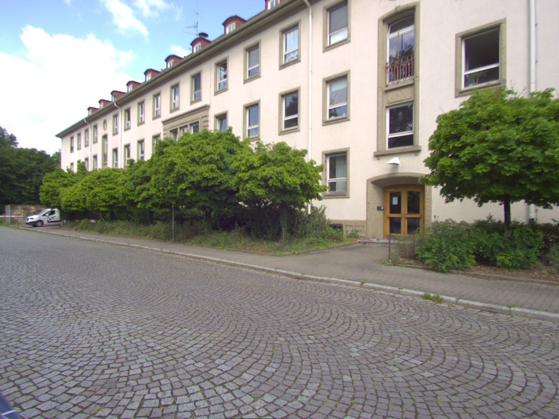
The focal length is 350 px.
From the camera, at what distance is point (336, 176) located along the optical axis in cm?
1946

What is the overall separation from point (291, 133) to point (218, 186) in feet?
19.6

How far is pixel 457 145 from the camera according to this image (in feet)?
28.3

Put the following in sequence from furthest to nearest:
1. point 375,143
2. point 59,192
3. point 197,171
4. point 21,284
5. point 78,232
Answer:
1. point 59,192
2. point 78,232
3. point 375,143
4. point 197,171
5. point 21,284

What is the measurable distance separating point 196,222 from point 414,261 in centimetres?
1402

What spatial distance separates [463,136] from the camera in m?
8.60

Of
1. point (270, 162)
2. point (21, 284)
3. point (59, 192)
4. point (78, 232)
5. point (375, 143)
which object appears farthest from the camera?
point (59, 192)

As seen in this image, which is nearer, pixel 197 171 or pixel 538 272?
pixel 538 272

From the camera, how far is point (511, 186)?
8144 mm

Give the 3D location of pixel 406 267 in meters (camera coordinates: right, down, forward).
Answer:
(3.34, 1.50, 9.50)

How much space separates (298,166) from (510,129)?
6208 millimetres

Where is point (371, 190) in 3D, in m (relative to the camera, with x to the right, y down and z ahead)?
(3.91, -0.79, 15.26)

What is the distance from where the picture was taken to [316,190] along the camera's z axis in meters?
13.2

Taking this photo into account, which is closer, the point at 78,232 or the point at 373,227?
the point at 373,227

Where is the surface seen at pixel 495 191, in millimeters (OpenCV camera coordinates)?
(4979, -406, 8411)

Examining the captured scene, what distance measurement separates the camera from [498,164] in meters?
7.88

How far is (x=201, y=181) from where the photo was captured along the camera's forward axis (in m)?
13.8

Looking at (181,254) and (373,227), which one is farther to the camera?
(373,227)

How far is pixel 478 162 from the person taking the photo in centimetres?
837

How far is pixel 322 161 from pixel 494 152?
951 centimetres

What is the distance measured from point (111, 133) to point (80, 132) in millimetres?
10390

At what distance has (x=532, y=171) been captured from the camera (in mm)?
8032

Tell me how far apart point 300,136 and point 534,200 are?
1054 centimetres
